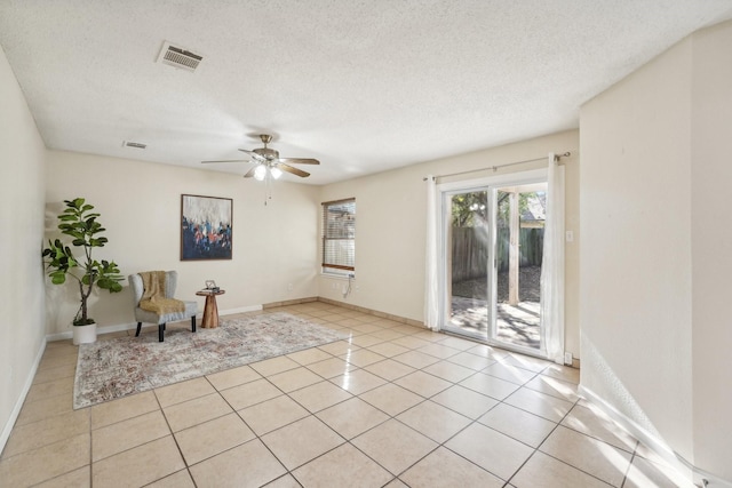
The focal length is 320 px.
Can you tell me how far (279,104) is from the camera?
294 cm

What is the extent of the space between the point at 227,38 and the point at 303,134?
1.76 metres

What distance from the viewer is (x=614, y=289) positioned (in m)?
2.52

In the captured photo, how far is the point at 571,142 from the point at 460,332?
284 centimetres

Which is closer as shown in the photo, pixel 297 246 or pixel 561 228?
pixel 561 228

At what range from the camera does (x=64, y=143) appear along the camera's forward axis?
412 centimetres

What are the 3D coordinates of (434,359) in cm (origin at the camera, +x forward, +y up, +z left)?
(376, -136, -80)

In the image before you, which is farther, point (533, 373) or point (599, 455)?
point (533, 373)

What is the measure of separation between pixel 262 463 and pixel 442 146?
12.7 ft

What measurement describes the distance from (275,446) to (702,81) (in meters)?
3.47

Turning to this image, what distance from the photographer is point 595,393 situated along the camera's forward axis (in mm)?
2725

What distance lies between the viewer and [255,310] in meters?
6.28

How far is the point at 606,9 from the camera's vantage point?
174 cm

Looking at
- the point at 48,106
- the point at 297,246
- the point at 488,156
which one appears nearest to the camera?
the point at 48,106

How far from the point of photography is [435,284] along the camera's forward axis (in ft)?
15.9

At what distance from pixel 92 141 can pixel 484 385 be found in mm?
5423

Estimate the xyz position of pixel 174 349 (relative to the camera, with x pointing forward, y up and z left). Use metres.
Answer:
(4.01, -1.32, 2.41)

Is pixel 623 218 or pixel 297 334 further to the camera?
pixel 297 334

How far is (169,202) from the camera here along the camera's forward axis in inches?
209

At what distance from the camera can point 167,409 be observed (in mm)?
2596

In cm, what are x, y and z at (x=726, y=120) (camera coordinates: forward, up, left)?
(177, 69, -201)

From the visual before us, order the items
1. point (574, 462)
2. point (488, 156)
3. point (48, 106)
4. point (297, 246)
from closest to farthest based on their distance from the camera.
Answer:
point (574, 462), point (48, 106), point (488, 156), point (297, 246)

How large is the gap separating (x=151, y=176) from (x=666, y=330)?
642cm
